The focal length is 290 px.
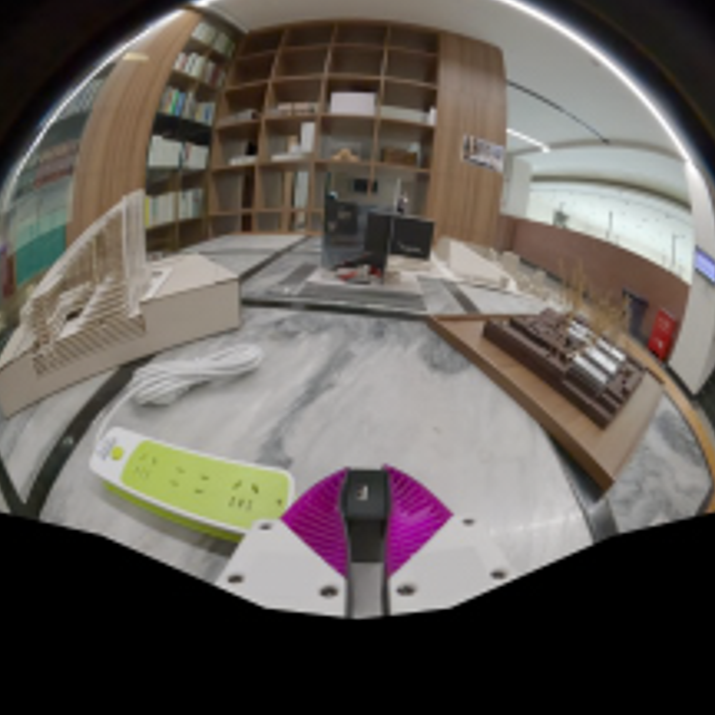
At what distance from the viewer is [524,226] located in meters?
5.583

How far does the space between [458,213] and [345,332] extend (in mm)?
2460

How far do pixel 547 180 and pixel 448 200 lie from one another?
584.6 cm

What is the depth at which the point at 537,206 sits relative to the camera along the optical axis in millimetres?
5685

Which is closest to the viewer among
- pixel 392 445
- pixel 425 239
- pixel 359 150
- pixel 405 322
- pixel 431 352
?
pixel 392 445

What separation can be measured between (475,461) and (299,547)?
0.227 metres

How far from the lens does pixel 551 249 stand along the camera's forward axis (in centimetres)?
499.2

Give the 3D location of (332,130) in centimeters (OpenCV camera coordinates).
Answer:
(-26.8, -242.7, 237.5)

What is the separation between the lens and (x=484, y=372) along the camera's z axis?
0.402 m

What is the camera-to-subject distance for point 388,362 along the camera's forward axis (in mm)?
410

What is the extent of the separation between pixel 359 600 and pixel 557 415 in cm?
33.2

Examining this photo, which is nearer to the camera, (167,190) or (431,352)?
(431,352)

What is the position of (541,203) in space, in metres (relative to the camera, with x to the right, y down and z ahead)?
(4.786, -4.009, 5.567)

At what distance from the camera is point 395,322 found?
533 millimetres

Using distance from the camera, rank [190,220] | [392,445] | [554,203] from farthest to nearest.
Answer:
[554,203], [190,220], [392,445]

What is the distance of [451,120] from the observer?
6.171ft

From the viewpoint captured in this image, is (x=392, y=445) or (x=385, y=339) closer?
(x=392, y=445)

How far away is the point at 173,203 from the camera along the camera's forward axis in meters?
1.790

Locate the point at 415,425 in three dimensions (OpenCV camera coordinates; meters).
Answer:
(0.062, 0.072, 0.300)

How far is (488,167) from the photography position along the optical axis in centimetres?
209.0

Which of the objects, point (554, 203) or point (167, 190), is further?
point (554, 203)

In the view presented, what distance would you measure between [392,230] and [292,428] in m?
0.520

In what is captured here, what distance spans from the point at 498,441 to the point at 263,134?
3.105m
